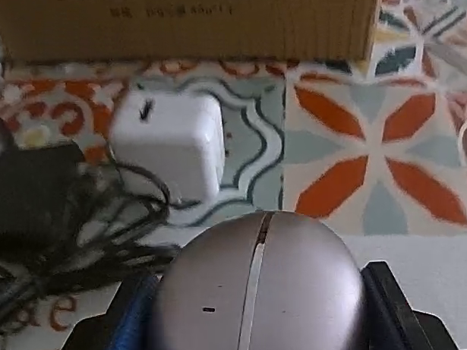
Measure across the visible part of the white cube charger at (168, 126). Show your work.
Physical size ≈ 3.8 cm
Endpoints: (162, 183), (172, 92)
Size in pixels = √((172 - 162)² + (183 - 92)²) = 92 px
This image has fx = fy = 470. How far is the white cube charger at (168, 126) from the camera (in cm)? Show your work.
Depth = focal length · physical size / size in pixels = 470 · 3.8 / 92 = 19.4 cm
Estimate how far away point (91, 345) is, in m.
0.081
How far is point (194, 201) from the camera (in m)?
0.214
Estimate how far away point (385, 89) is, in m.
0.260
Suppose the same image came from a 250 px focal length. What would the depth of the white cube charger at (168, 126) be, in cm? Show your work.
Depth = focal length · physical size / size in pixels = 250 · 3.8 / 92 = 10.3 cm
